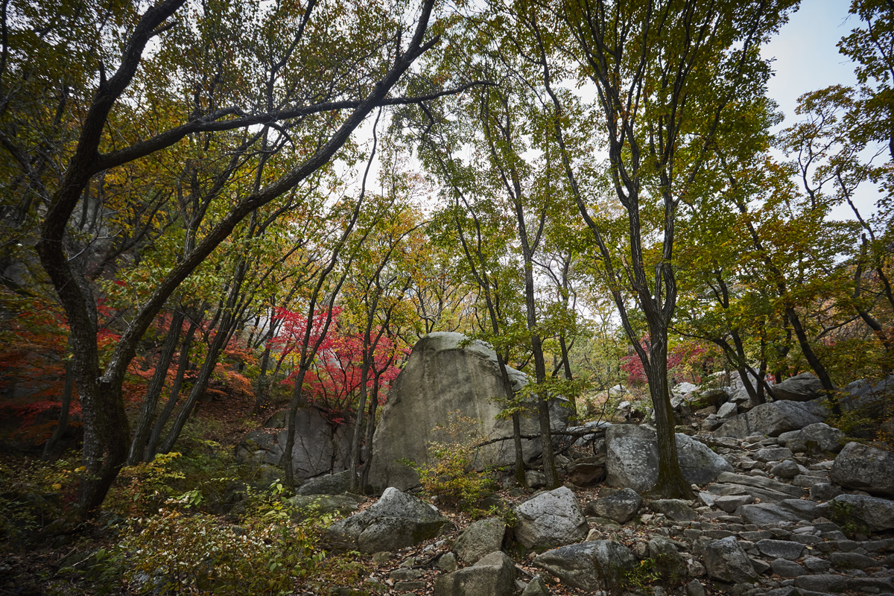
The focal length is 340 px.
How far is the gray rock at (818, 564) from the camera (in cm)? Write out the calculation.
Endpoints: (803, 560), (829, 569)
Actual size ≈ 32.2 cm
Size in the image = √((829 - 803)² + (569 - 560)²) = 28 px
Depth = focal length · actual size / size in the image = 340 · 32.2 / 28 = 391.0 cm
